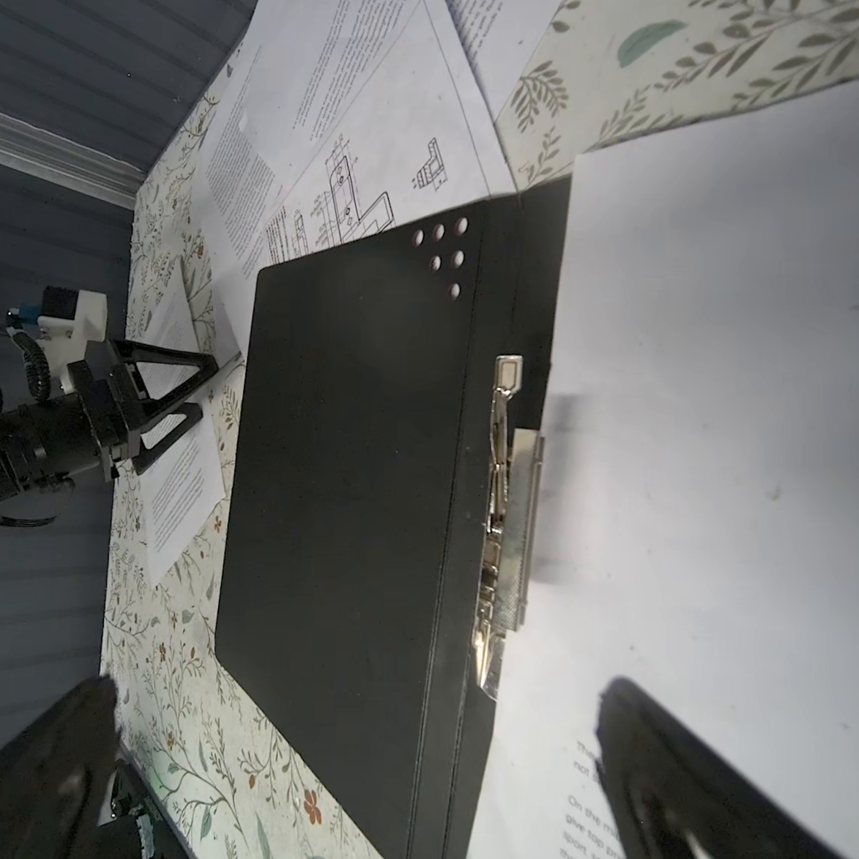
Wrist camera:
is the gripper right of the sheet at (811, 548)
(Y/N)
N
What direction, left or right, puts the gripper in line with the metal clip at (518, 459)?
right
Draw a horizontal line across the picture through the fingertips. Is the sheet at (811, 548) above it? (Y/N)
Y
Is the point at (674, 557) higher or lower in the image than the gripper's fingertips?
higher
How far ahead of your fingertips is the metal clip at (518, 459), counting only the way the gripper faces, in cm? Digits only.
9.6
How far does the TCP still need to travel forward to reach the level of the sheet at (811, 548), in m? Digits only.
0.043
